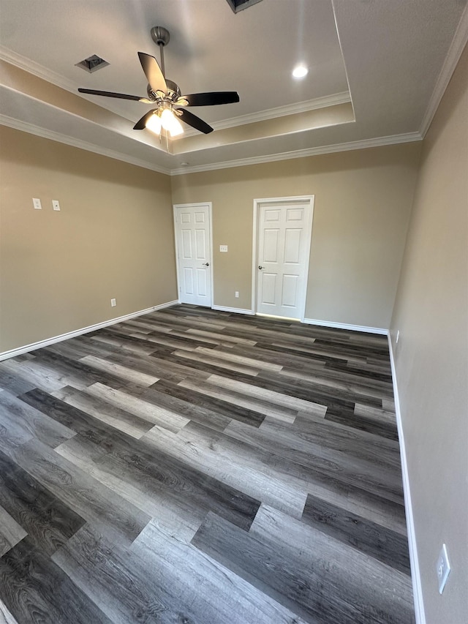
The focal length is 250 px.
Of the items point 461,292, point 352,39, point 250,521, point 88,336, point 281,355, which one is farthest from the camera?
point 88,336

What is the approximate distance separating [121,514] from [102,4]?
11.1 ft

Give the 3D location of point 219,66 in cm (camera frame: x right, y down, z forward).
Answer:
(-14, -241, 248)

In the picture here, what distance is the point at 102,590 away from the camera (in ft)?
3.62

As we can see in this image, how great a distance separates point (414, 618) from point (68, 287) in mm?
4436

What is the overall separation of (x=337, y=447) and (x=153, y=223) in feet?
15.3

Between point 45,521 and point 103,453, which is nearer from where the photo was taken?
point 45,521

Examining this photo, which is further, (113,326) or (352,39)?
(113,326)

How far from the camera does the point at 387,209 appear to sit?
139 inches

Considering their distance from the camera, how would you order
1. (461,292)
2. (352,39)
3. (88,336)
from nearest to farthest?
(461,292), (352,39), (88,336)

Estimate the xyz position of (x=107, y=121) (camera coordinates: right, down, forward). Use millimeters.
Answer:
(-1595, -2399, 3178)

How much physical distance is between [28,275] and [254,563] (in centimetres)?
382

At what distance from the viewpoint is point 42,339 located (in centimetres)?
349

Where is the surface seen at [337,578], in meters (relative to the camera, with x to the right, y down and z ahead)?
(0.47, 1.20, 1.14)

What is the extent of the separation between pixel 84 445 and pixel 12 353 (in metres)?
2.20

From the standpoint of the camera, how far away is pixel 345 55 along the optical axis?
72.2 inches

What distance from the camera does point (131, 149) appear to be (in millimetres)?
3861

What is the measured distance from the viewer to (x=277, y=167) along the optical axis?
13.4ft

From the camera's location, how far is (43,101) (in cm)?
258

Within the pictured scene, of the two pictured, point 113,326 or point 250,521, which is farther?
point 113,326

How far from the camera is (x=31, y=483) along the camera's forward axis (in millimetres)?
1590

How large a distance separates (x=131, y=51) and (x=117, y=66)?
31 centimetres

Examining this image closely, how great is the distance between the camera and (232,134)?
3.59 m
